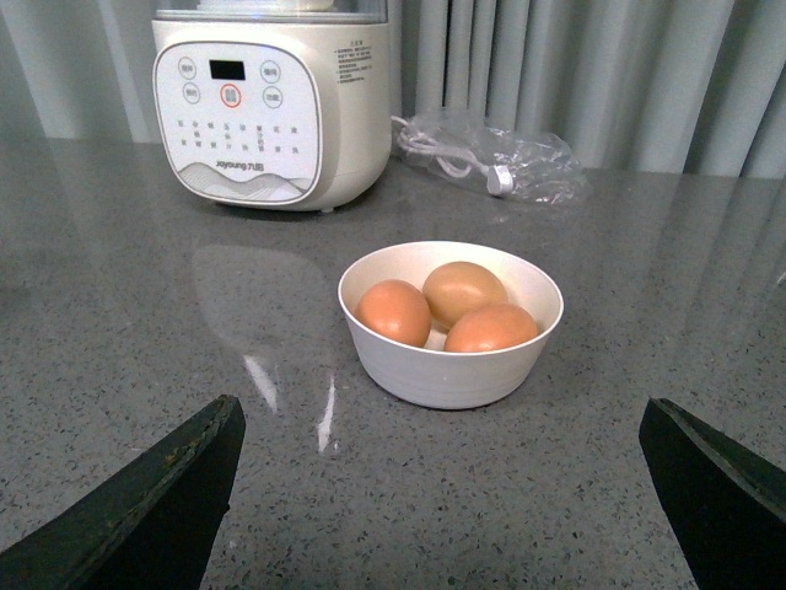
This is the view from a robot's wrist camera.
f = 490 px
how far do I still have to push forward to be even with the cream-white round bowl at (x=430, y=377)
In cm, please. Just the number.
10.6
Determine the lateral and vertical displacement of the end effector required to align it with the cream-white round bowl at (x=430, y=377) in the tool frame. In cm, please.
right by 0.9; down by 7.7
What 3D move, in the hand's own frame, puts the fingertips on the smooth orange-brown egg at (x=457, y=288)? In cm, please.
right by 2.8; down by 6.5; forward by 17.2
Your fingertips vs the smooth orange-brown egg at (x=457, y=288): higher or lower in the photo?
Lower.
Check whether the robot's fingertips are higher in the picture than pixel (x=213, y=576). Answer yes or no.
Yes.
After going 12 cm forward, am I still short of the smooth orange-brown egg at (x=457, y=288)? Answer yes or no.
Yes.
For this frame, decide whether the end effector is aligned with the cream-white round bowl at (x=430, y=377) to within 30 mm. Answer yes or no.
No.
